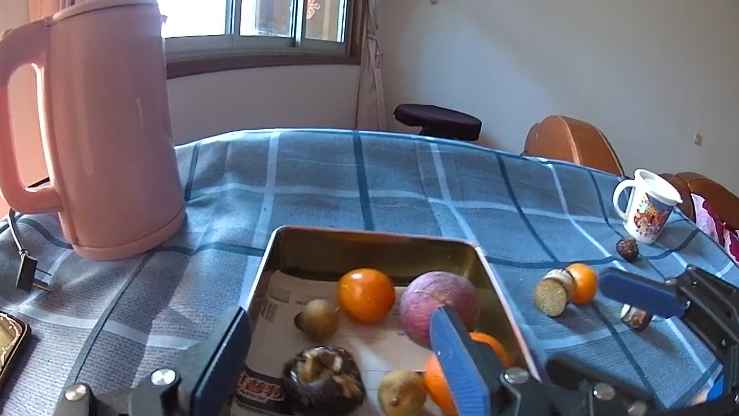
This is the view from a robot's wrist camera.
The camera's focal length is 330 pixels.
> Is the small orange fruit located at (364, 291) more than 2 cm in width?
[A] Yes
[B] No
A
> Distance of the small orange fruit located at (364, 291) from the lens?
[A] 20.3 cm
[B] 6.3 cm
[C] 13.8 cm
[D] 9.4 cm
A
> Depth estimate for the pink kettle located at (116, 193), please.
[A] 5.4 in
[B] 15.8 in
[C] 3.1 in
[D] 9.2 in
D
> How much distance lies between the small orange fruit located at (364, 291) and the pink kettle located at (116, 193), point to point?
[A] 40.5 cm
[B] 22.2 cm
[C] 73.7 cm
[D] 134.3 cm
B
